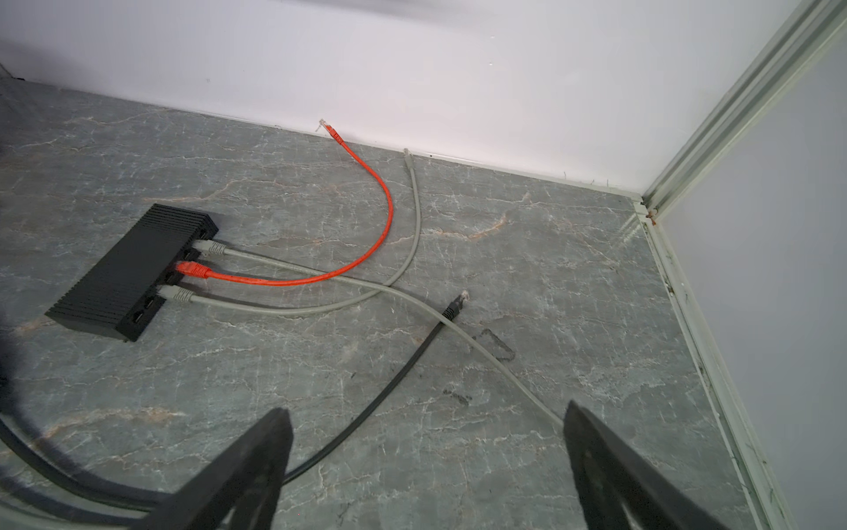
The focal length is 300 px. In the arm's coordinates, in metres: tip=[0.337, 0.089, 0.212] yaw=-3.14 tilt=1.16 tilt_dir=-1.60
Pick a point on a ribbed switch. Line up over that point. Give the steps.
Ribbed switch: pixel (133, 270)
Spot straight below the gripper: (404, 483)
Offset right in the image ≈ -0.284 m
Offset up in the image ≈ 0.160 m
Image right, in the arm's axes = (cos(yaw), sin(yaw)) = (cos(-3.14), sin(-3.14)) = (-1.000, -0.002)
Image up, in the arm's axes = (-sin(yaw), cos(yaw)) = (0.002, -1.000)
Move = offset right × image right + offset up × image up = -0.284 × (-1.000, -0.002) + 0.160 × (0.002, -1.000) = (0.284, -0.159) m
Goal = tip + move = (0.337, 0.089) + (0.284, -0.159) = (0.621, -0.070) m
Distance to move = √(0.284² + (-0.159)²) = 0.325 m
Lined up already (within 0.02 m)? 0.325 ≥ 0.02, so no
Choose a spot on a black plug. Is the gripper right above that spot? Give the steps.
Black plug: pixel (455, 306)
Spot straight below the gripper: (404, 483)
Offset right in the image ≈ 0.049 m
Offset up in the image ≈ 0.147 m
Image right, in the arm's axes = (cos(yaw), sin(yaw)) = (cos(-3.14), sin(-3.14)) = (-1.000, -0.002)
Image up, in the arm's axes = (-sin(yaw), cos(yaw)) = (0.002, -1.000)
Move = offset right × image right + offset up × image up = 0.049 × (-1.000, -0.002) + 0.147 × (0.002, -1.000) = (-0.049, -0.147) m
Goal = tip + move = (0.337, 0.089) + (-0.049, -0.147) = (0.288, -0.058) m
Distance to move = √((-0.049)² + (-0.147)²) = 0.155 m
Lined up (within 0.02 m)? 0.155 ≥ 0.02, so no
